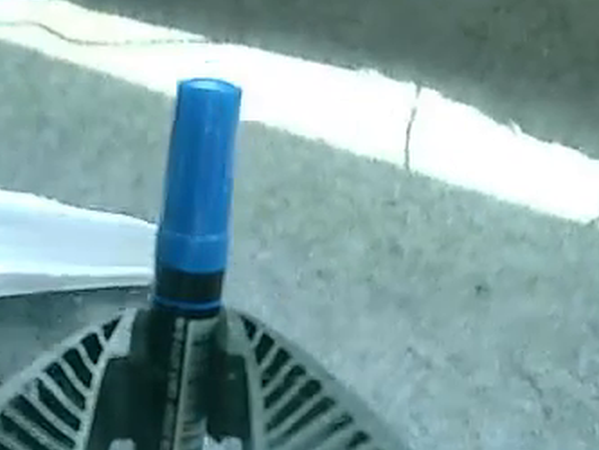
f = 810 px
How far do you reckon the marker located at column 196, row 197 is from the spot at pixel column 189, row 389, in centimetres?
~3.0 centimetres.
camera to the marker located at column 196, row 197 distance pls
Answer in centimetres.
~12.1 centimetres.
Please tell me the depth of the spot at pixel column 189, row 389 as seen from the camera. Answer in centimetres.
~12.5 centimetres.
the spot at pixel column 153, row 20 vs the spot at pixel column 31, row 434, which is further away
The spot at pixel column 153, row 20.
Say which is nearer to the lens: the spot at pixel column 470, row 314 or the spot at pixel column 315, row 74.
The spot at pixel column 470, row 314.
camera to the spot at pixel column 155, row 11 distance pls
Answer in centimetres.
~44.5 centimetres.
